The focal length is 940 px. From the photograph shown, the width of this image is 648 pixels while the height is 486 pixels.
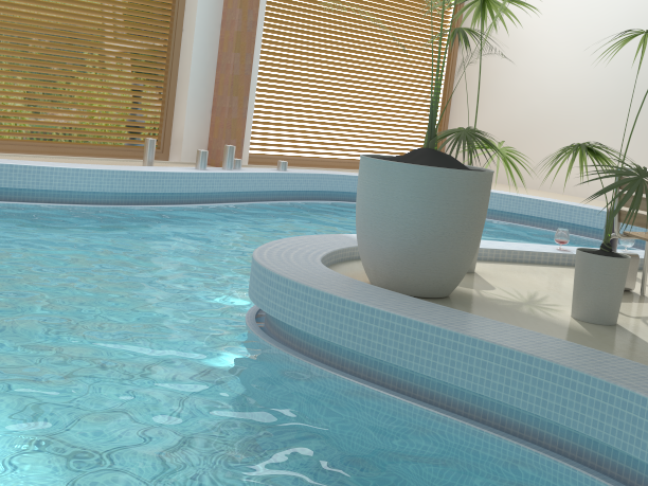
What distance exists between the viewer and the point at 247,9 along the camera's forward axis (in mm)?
10599

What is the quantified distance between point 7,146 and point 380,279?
236 inches

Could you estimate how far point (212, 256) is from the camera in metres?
6.47

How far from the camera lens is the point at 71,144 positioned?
32.5 feet

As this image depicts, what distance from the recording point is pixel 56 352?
3829 millimetres

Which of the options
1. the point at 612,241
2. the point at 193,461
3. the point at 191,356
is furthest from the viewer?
the point at 612,241

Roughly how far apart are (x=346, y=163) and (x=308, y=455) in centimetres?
1019

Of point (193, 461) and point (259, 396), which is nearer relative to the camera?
point (193, 461)

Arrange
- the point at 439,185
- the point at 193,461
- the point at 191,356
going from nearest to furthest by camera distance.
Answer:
the point at 193,461
the point at 191,356
the point at 439,185

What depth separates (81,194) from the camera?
8.20 metres

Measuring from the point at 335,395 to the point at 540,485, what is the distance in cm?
93

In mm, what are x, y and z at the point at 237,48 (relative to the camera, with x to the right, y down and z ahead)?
(-988, -2233, 10614)

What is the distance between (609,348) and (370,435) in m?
1.25

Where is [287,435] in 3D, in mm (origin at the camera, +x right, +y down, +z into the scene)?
(-127, 654, 3248)

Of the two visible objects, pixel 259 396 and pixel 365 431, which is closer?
pixel 365 431

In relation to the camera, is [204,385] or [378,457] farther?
[204,385]

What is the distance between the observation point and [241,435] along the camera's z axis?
319 cm

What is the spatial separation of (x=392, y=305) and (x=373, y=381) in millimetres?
340

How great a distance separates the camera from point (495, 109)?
554 inches

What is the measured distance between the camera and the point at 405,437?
3.39m

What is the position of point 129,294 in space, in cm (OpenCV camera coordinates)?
(-104, 28, 501)

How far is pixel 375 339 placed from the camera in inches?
153

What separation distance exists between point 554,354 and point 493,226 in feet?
23.8
